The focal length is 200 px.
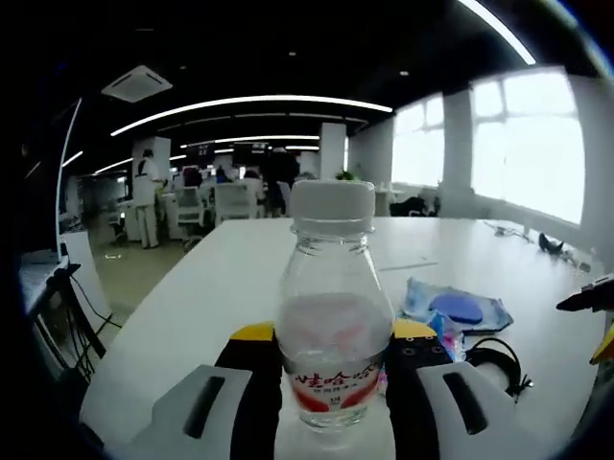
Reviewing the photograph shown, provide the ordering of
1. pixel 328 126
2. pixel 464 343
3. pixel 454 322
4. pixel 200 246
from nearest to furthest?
pixel 464 343 → pixel 454 322 → pixel 200 246 → pixel 328 126

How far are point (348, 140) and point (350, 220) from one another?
7.359 meters

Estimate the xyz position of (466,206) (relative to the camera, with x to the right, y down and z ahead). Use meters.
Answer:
(1.166, -0.241, 1.407)

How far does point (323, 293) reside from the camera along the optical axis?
7.0 centimetres

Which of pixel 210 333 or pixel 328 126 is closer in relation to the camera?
pixel 210 333

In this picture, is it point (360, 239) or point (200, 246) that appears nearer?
point (360, 239)

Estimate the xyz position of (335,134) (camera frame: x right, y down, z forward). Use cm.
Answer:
(23.0, -291.9, 540.4)

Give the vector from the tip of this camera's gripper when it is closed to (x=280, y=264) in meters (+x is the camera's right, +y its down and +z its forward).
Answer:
(-0.113, 0.023, 0.366)

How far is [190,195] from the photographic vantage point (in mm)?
2347

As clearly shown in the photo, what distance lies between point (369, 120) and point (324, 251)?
6.085 metres

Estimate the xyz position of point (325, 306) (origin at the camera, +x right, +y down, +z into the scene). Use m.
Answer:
(-0.001, 0.025, 0.069)

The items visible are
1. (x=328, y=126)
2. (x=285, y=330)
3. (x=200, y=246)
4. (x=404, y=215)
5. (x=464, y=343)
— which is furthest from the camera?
(x=328, y=126)

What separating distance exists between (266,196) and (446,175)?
275.4cm

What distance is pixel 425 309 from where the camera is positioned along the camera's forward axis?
1.019ft

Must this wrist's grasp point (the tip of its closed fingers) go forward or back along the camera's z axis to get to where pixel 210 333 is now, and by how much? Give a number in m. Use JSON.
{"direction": "forward", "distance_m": 0.119}

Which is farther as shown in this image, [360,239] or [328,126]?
[328,126]

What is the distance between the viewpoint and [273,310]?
1.057 ft

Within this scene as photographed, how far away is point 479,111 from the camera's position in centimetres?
184.1

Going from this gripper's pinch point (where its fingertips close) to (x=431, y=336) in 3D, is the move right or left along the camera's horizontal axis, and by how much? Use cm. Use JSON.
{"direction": "right", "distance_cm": 5.1}

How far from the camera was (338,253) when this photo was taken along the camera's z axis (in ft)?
0.238

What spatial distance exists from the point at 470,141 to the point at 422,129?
49.40 inches

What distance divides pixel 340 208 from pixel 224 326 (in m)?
0.298

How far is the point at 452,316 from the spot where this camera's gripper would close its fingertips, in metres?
0.277

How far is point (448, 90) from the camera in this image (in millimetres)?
2256

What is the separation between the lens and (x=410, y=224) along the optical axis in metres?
0.939

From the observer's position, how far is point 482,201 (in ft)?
6.952

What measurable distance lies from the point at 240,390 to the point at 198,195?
2.922 m
